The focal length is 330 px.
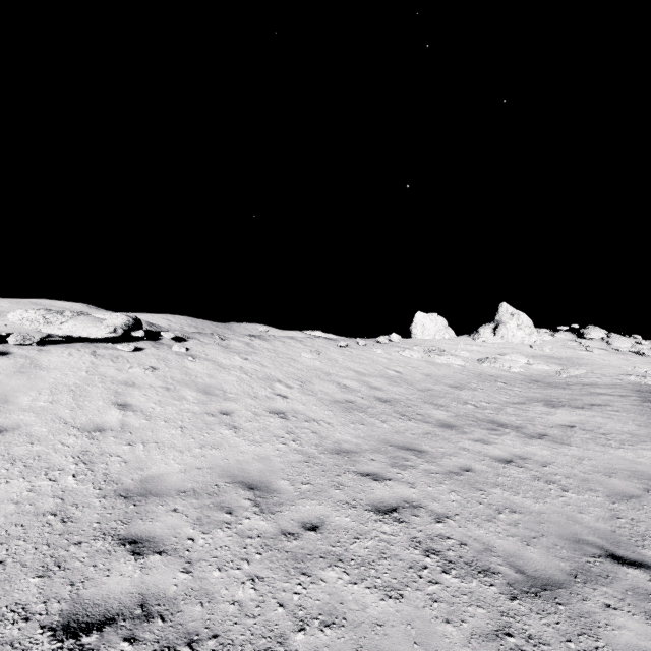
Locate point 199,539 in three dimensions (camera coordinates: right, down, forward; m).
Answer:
(-1.71, 2.91, 4.43)

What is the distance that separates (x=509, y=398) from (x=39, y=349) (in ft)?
53.3

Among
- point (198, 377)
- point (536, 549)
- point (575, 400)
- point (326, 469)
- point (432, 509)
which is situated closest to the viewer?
point (536, 549)

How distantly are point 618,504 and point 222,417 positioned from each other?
8545 millimetres

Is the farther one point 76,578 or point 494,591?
point 494,591

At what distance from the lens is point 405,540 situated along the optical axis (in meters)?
4.84

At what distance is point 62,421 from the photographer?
6551 millimetres

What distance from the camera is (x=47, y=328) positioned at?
10344 millimetres

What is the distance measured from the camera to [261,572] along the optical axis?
4027mm

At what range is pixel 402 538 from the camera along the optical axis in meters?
4.88

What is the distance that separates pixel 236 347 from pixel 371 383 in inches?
239

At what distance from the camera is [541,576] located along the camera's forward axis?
4375 mm

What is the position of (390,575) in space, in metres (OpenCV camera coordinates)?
(0.83, 3.22, 4.19)

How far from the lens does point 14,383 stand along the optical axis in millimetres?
7418

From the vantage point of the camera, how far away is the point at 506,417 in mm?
11109

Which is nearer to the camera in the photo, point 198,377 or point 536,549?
point 536,549

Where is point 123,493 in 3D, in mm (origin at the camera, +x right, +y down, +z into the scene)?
(-3186, 2657, 5137)

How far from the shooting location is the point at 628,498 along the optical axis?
21.4 ft

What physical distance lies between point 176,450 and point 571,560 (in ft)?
22.5

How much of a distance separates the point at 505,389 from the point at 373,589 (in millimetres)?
12372

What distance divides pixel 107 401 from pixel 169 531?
4451 mm

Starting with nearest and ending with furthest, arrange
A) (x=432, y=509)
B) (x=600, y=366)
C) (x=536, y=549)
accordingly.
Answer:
(x=536, y=549), (x=432, y=509), (x=600, y=366)

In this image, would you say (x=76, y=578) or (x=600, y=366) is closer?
(x=76, y=578)
